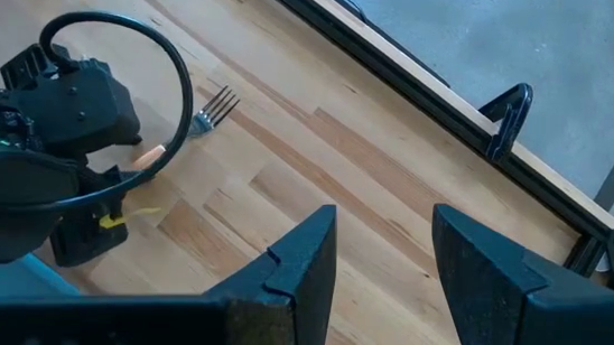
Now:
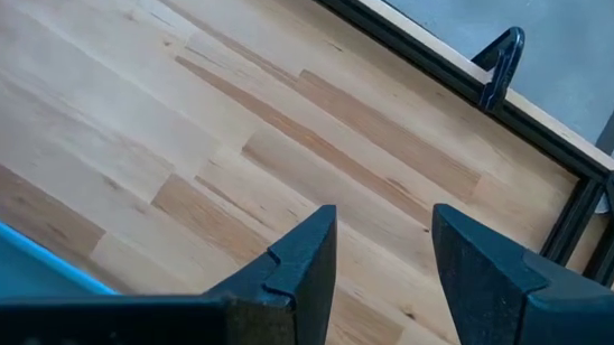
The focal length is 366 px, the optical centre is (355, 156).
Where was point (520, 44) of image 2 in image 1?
[528, 100]
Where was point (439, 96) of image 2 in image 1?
[447, 144]
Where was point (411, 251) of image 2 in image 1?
[411, 296]
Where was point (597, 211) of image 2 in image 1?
[598, 269]
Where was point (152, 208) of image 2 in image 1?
[157, 233]
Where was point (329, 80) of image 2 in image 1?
[342, 120]
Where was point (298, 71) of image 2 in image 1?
[312, 108]
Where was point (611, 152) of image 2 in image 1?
[609, 209]
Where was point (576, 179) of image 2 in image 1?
[577, 236]
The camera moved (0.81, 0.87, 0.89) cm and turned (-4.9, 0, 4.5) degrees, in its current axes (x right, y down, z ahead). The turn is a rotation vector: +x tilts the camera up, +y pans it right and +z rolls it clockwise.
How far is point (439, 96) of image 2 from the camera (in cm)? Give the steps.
Match in image 1: (447, 144)
Lens distortion: small
Corrected for the turn = (447, 144) rotated by (4.9, 0, -4.5) degrees = (445, 105)
Parallax in y = 105 − 96 = 9 px, too small to triangulate
Depth by eye ≈ 40.7 cm
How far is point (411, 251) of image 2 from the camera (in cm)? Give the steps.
Match in image 1: (411, 296)
Lens distortion: small
Corrected for the turn = (411, 296) rotated by (4.9, 0, -4.5) degrees = (419, 257)
Parallax in x = 419 − 411 = 8 px, too small to triangulate
Depth by eye ≈ 38.8 cm
